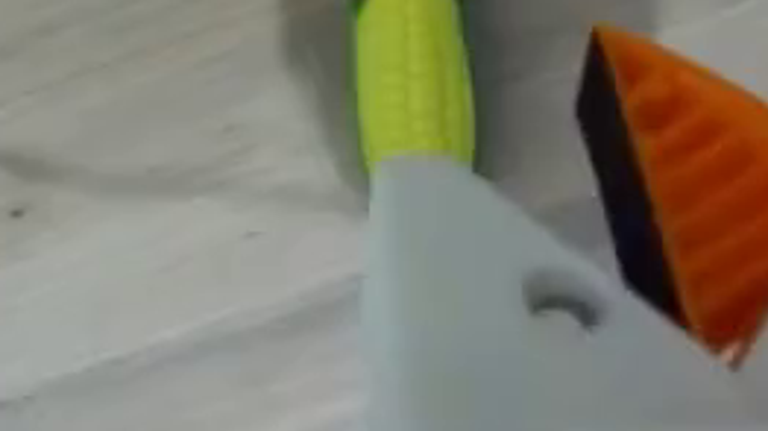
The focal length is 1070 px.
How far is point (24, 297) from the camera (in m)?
0.34
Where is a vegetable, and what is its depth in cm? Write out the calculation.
Pixel: (414, 57)
Edge pixels: (351, 56), (468, 49)
Apparent size = sqrt((468 - 351)^2 + (56 - 49)^2) = 117 px
Real size ≈ 3.3 cm
Depth = focal length * real size / apparent size = 1070 * 3.3 / 117 = 30.2 cm
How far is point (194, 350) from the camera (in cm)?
34.7
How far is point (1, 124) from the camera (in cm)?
32.2
